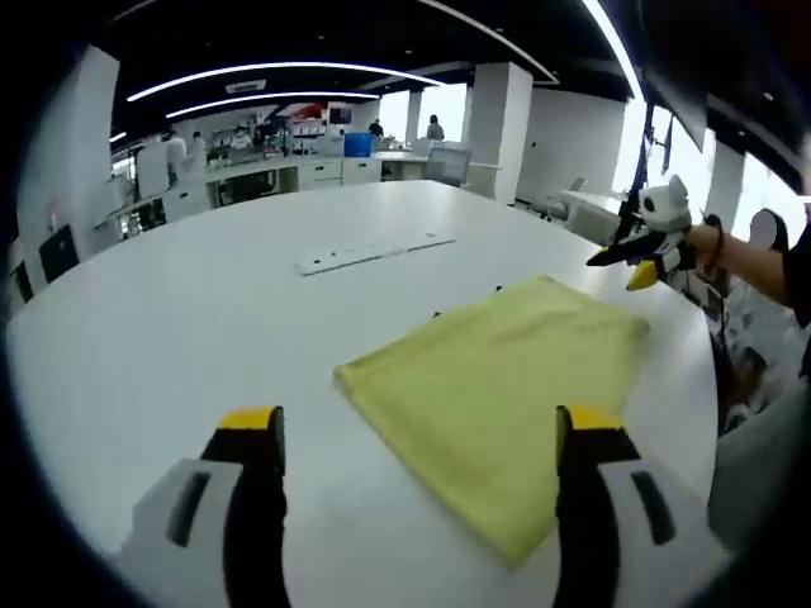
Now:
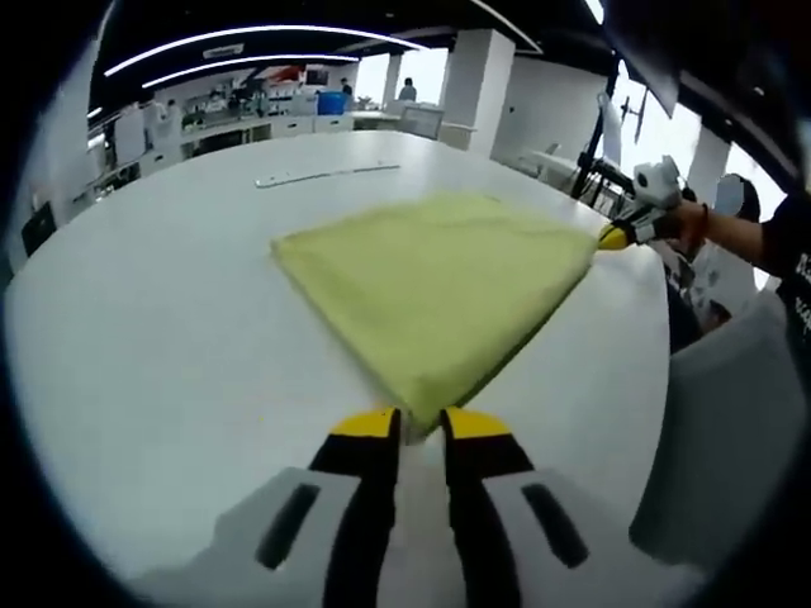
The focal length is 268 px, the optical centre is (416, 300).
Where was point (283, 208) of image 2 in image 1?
[340, 316]
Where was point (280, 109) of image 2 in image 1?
[305, 147]
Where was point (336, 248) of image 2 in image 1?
[423, 395]
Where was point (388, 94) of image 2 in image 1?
[411, 132]
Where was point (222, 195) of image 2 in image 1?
[259, 281]
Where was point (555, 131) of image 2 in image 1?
[578, 164]
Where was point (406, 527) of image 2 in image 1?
out of view
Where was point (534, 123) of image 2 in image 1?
[556, 157]
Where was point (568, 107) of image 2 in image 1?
[588, 138]
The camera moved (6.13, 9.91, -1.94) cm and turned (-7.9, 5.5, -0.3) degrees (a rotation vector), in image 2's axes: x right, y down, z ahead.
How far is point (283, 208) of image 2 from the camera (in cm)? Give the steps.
Match in image 1: (340, 316)
Lens distortion: too large to triangulate
Estimated depth ≈ 30.8 cm
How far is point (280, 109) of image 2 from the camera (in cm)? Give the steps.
Match in image 1: (305, 147)
Lens distortion: too large to triangulate
Estimated depth ≈ 392.1 cm
